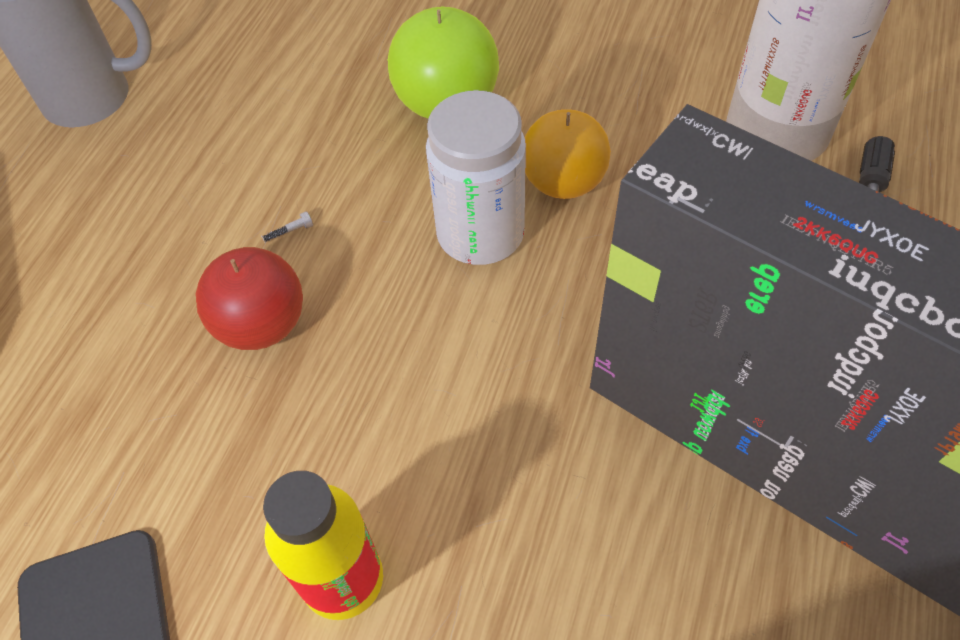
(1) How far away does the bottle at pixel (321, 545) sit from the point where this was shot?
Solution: Roughly 0.391 m
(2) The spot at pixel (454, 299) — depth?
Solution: Roughly 0.576 m
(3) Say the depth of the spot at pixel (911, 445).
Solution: Roughly 0.381 m
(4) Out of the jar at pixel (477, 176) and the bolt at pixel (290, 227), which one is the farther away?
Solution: The bolt
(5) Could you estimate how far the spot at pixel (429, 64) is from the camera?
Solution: Roughly 0.605 m
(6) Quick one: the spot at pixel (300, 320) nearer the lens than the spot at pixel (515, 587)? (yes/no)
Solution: No
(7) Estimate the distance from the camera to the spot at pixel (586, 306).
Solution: Roughly 0.570 m
